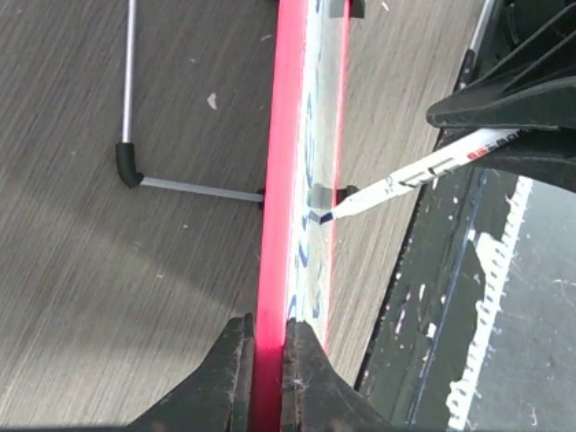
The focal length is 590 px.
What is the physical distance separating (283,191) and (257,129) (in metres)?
0.283

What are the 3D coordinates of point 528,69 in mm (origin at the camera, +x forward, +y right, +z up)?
(243, 96, 58)

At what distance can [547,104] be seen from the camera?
0.213 m

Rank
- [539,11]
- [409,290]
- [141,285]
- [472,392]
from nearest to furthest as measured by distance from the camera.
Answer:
[141,285] → [409,290] → [472,392] → [539,11]

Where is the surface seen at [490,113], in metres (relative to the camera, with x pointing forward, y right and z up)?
(0.240, 0.080, 0.040)

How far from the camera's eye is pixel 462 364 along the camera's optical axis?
50.1 centimetres

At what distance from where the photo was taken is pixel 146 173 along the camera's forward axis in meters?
0.351

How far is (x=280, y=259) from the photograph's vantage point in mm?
120

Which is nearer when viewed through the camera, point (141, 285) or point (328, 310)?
point (141, 285)

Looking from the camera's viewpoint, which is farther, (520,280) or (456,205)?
(520,280)

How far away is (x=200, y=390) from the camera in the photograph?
0.093 m

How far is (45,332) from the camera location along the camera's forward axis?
0.308 m

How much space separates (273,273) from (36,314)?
9.12 inches

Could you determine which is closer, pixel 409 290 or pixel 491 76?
pixel 491 76

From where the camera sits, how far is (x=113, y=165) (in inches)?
13.39

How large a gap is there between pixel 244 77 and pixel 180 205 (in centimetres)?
9.9

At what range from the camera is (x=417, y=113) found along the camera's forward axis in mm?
496

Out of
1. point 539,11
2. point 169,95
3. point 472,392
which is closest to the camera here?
point 169,95

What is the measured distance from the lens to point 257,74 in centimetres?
40.4

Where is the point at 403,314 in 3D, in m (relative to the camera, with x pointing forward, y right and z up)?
(0.467, 0.092, -0.079)

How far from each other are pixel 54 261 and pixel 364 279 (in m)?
0.227

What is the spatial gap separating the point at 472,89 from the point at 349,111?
0.625ft

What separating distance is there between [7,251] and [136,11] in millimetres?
159
